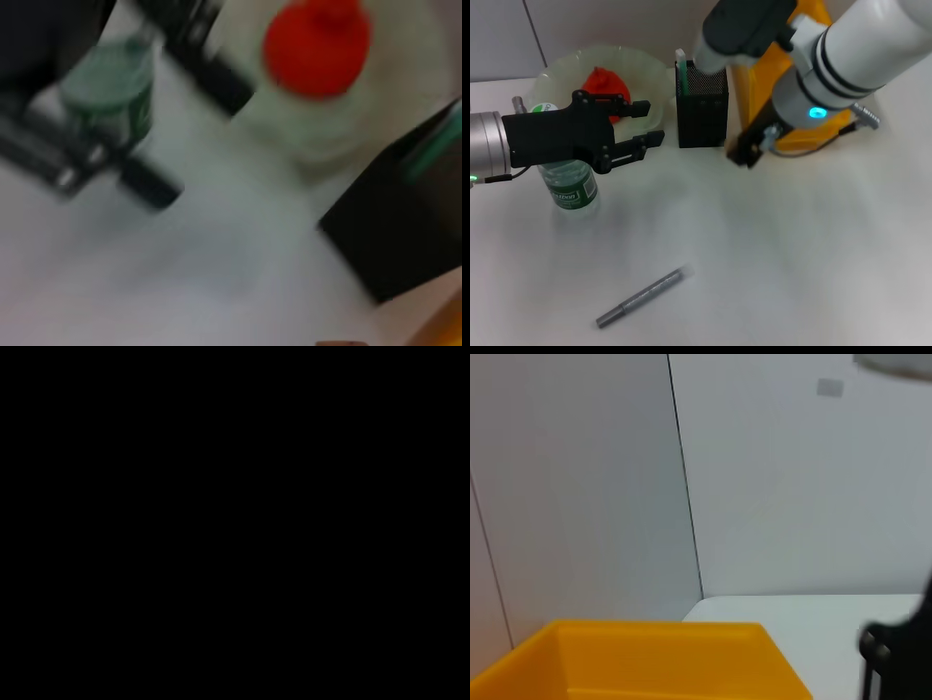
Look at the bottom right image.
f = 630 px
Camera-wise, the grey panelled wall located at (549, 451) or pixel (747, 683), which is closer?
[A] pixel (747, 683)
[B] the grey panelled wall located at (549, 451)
[A] pixel (747, 683)
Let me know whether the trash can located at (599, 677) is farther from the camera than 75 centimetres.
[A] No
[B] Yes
[A] No
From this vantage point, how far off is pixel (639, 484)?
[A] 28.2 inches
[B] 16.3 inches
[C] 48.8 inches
[A] 28.2 inches
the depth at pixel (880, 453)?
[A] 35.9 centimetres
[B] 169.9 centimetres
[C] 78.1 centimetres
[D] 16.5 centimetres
[C] 78.1 centimetres
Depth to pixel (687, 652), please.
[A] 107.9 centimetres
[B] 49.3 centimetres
[B] 49.3 centimetres
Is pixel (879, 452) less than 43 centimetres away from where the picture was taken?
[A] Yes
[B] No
[B] No
